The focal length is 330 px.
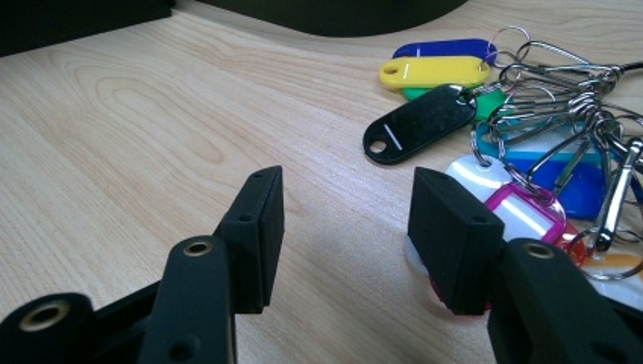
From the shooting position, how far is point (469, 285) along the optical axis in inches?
2.86

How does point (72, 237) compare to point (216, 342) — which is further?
point (72, 237)

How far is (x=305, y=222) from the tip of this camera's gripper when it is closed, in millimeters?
22

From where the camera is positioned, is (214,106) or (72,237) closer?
(72,237)

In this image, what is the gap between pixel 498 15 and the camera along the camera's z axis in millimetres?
173

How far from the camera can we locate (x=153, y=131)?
6.71 inches

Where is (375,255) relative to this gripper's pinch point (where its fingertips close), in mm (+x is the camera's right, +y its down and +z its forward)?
(10, 19, 2)

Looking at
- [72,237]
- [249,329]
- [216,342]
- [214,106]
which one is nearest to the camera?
[216,342]

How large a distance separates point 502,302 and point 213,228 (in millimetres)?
103

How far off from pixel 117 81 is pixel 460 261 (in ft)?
0.718

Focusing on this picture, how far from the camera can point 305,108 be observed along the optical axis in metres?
0.160

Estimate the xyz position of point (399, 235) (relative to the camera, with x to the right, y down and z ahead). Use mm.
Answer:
(28, 19, 117)

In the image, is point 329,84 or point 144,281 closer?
point 144,281

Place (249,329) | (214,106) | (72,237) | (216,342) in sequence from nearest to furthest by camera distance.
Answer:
(216,342)
(249,329)
(72,237)
(214,106)

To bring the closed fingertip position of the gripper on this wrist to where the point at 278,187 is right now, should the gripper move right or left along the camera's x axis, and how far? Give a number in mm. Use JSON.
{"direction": "left", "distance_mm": 21}

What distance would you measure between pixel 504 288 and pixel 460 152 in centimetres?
7.5

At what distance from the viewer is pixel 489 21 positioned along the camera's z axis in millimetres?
172

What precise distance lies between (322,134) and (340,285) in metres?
0.069

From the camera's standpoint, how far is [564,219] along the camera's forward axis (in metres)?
0.098

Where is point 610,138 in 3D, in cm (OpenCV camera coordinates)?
(9.0, -1.3, 10.2)

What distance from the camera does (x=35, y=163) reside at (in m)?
0.174

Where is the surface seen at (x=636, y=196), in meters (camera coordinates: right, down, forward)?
(0.099, 0.005, 0.103)

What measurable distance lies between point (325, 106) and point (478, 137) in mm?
70

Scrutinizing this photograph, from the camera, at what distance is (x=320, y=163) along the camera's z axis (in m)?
0.140

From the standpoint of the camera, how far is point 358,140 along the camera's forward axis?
0.470ft

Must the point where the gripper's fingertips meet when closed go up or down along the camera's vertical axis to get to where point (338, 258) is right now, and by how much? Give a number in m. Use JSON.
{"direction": "down", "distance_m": 0.020}

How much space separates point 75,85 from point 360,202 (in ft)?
0.663
